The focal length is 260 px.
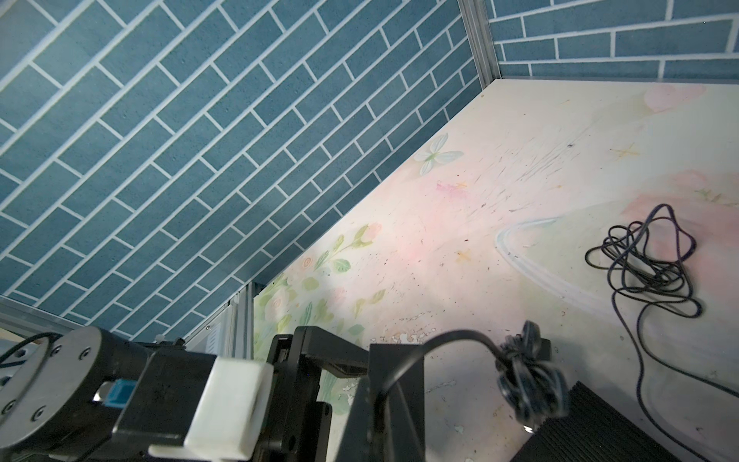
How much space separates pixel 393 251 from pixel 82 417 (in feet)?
1.158

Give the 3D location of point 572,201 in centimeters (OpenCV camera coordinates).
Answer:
(23.5, -4.6, 31.1)

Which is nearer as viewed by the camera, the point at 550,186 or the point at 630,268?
the point at 630,268

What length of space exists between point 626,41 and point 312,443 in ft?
1.995

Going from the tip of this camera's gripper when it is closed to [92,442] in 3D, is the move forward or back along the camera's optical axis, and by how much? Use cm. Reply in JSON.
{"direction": "forward", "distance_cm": 4.4}

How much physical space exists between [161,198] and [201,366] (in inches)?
20.43

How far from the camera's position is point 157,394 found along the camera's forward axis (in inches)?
3.86

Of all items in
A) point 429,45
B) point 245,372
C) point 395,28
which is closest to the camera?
point 245,372

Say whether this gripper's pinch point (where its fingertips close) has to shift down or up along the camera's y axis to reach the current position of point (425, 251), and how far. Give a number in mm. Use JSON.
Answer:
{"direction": "up", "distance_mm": 37}

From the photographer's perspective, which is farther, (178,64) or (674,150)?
(178,64)

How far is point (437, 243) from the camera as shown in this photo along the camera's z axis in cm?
38.7

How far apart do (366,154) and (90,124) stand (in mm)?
468

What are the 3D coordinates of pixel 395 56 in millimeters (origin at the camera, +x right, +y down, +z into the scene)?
(40, -356, 530)

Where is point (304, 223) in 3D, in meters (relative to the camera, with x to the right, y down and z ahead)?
(-0.171, -0.041, 0.620)

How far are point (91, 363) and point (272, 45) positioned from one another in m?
0.488

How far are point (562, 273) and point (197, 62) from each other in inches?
23.19

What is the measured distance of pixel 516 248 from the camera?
315mm

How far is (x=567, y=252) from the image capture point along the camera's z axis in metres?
0.280

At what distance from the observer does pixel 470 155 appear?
18.34 inches

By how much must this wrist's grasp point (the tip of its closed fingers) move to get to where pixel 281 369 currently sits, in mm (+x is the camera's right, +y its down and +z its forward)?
(-63, 30, 82)

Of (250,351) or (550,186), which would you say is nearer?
(550,186)

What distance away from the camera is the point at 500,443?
0.219 meters

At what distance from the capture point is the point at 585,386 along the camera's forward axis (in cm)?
19.1

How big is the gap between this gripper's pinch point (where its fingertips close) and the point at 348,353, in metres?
0.093

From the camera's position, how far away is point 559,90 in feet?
1.438

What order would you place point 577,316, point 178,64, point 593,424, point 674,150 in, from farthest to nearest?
1. point 178,64
2. point 674,150
3. point 577,316
4. point 593,424

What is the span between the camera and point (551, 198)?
329 millimetres
